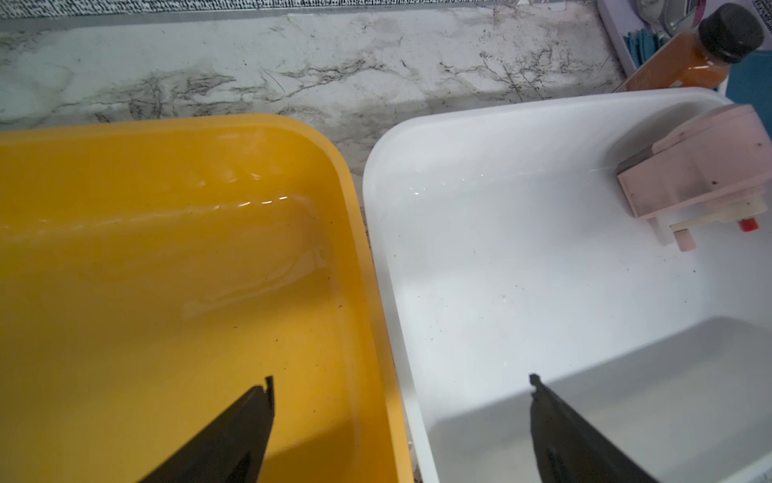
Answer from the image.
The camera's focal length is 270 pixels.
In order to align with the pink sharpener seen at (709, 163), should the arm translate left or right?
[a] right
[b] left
[a] right
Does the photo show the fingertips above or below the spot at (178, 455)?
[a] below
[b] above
[b] above
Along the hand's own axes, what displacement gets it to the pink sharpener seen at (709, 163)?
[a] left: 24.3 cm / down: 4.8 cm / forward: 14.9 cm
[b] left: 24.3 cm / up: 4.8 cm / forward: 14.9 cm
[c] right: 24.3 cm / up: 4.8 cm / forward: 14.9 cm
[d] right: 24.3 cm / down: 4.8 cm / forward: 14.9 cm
[c] right: 24.3 cm / up: 4.8 cm / forward: 14.9 cm
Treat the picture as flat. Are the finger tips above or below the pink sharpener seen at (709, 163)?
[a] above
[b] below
[b] below
